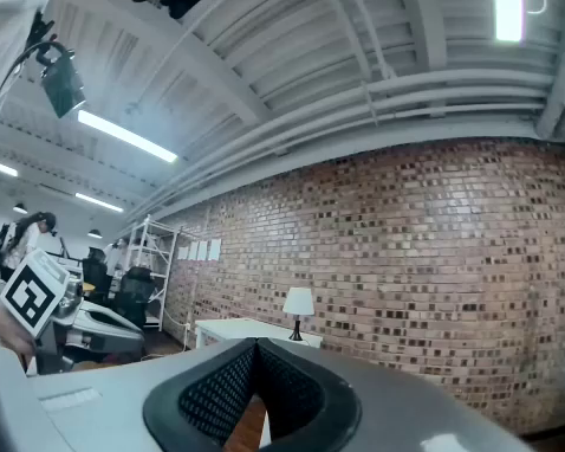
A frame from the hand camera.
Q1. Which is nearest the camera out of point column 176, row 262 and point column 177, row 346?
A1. Point column 177, row 346 is closest.

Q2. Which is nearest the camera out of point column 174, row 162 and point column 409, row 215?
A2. Point column 409, row 215 is closest.

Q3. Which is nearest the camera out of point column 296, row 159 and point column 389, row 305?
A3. Point column 389, row 305 is closest.

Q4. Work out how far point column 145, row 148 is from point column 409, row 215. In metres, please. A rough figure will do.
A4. Somewhere around 2.7 meters.

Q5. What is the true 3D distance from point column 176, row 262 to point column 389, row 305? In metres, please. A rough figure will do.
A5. Somewhere around 3.0 meters.

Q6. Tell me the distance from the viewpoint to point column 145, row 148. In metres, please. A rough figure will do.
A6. Around 1.7 meters.

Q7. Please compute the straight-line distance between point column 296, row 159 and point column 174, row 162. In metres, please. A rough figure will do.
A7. Best guess: 2.2 meters.

